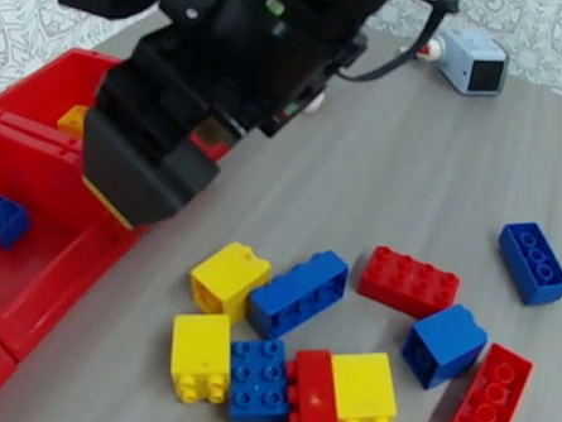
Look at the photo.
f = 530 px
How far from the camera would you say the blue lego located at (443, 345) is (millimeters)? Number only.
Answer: 288
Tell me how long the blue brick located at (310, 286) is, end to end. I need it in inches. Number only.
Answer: 2.8
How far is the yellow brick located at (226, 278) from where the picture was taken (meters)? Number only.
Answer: 0.325
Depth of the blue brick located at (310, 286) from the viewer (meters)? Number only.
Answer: 0.319
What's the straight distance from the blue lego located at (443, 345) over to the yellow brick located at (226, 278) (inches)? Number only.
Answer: 5.4
